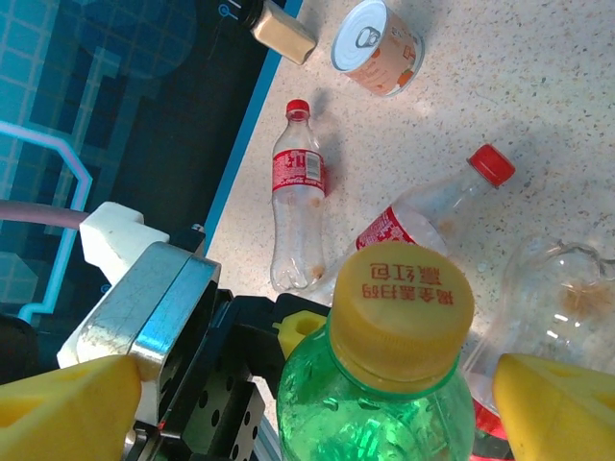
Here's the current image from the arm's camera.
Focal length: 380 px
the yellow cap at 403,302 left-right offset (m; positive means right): +0.017
